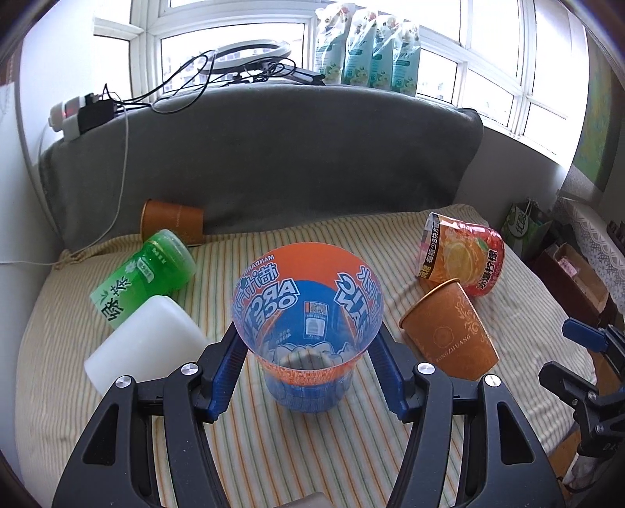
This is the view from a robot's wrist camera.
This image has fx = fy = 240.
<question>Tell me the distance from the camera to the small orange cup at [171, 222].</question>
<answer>26.7 cm</answer>
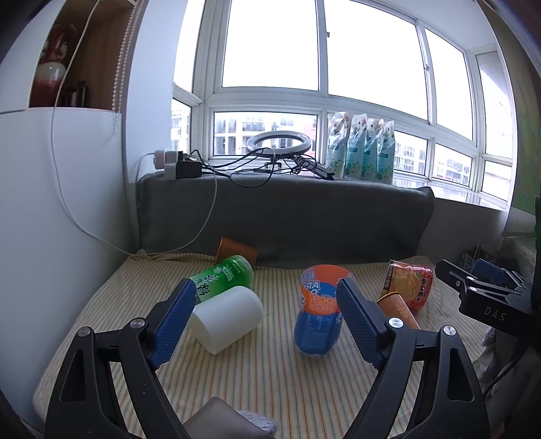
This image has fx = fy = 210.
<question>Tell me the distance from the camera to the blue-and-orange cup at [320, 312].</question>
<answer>21.1 cm</answer>
